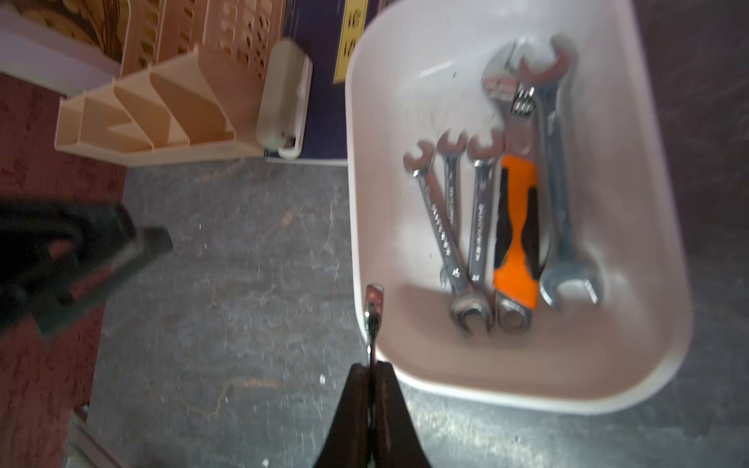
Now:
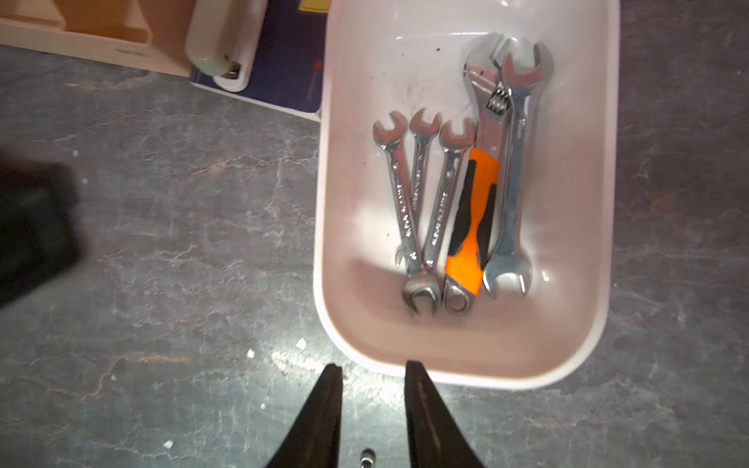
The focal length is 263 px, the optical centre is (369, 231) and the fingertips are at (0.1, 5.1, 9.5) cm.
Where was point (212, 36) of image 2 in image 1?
[272, 121]
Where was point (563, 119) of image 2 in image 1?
[597, 103]
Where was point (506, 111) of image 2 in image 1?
[534, 111]
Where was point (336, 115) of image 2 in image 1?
[365, 154]
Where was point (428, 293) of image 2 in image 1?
[477, 311]
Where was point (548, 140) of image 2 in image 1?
[588, 127]
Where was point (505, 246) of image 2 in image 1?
[560, 251]
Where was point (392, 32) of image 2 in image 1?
[410, 73]
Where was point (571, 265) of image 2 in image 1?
[644, 265]
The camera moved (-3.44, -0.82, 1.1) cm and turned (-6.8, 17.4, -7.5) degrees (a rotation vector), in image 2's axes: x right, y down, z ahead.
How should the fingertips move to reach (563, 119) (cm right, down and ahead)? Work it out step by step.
Same point in image 1: (597, 103)
Lens distortion: small
With the camera's turn undone = (597, 103) rotated by (6.8, -17.4, 7.5) degrees = (505, 114)
Disparity in x = 505 - 563 = -58 px
Pixels from centre = 505 - 369 = 136 px
Depth = (focal length * move right - pixels from centre * move ahead) / disparity = (263 * (-3.44) - 136 * 1.1) / (-58) = (-904.72 - 149.6) / (-58) = -1054.32 / (-58) = 18.2 cm
Right of the camera ≈ 13.5 cm
Down from the camera ≈ -7.3 cm
Offset = (right, down, depth) - fingertips = (13.5, -7.3, 18.2) - (0.1, 5.1, 9.5) = (13.4, -12.4, 8.7) cm
Is that point where the fingertips would close? no
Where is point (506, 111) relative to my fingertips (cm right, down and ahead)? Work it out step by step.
Same point in image 1: (534, 111)
Lens distortion: small
With the camera's turn undone = (534, 111) rotated by (6.8, -17.4, 7.5) degrees = (458, 107)
Disparity in x = 458 - 506 = -48 px
Pixels from centre = 458 - 369 = 89 px
Depth = (focal length * move right - pixels from centre * move ahead) / disparity = (263 * (-3.44) - 89 * 1.1) / (-48) = (-904.72 - 97.9) / (-48) = -1002.62 / (-48) = 20.9 cm
Right of the camera ≈ 11.0 cm
Down from the camera ≈ -8.9 cm
Offset = (right, down, depth) - fingertips = (11.0, -8.9, 20.9) - (0.1, 5.1, 9.5) = (10.9, -14.0, 11.4) cm
Is that point where the fingertips would close? no
